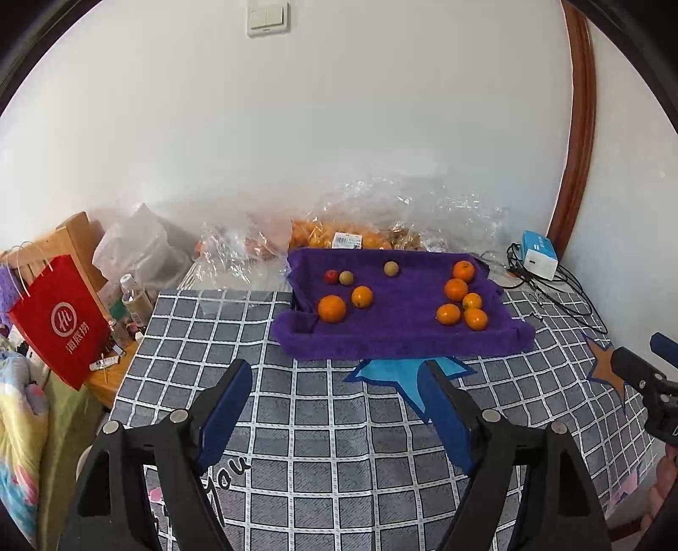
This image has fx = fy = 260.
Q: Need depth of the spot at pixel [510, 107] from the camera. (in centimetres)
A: 39.1cm or so.
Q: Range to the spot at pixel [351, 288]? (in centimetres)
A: I'd estimate 42.5cm.
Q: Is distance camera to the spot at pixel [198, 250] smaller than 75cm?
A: Yes
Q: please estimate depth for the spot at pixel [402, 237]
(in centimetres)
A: The camera is 51.4cm from the spot at pixel [402, 237].
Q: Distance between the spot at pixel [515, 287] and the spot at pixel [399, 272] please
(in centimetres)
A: About 25.5cm apart.
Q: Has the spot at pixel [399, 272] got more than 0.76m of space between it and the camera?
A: No
